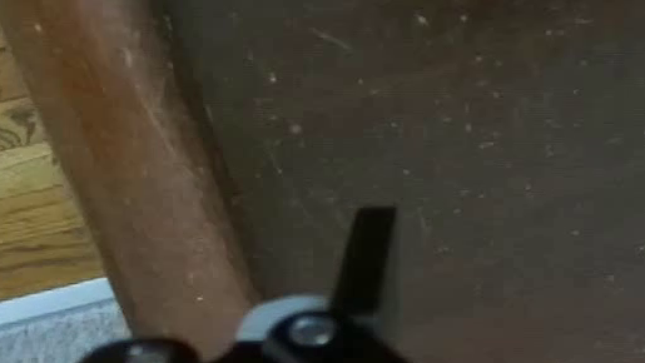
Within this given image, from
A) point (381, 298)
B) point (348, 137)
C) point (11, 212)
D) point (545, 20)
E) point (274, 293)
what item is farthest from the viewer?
point (11, 212)

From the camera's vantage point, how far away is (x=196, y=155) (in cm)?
26.8

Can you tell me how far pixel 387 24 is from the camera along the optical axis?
0.257 metres

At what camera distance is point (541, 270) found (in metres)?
0.279

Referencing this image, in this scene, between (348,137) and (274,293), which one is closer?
(348,137)

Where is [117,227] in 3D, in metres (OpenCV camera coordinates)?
(-0.054, 0.012, 0.263)

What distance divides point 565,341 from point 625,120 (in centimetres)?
7.5

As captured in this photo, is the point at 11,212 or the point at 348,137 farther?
the point at 11,212

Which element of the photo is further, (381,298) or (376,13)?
(376,13)

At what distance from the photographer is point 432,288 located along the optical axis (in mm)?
285

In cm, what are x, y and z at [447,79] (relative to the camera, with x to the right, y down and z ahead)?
(3.6, -2.9, 26.0)

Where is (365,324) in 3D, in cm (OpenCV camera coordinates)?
(0.6, 1.9, 12.5)

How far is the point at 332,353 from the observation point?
113 mm

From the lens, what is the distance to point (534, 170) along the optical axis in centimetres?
26.7

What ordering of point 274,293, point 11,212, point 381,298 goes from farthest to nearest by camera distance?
point 11,212, point 274,293, point 381,298

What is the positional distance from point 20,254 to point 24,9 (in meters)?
0.879

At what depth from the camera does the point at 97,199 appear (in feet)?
0.852

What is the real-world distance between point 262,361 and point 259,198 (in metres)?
0.167

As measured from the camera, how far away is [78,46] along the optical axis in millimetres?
246

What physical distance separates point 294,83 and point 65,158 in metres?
0.064

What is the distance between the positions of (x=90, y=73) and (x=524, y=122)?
11.8cm

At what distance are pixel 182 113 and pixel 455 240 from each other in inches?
3.47

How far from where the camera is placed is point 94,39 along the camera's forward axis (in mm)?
247
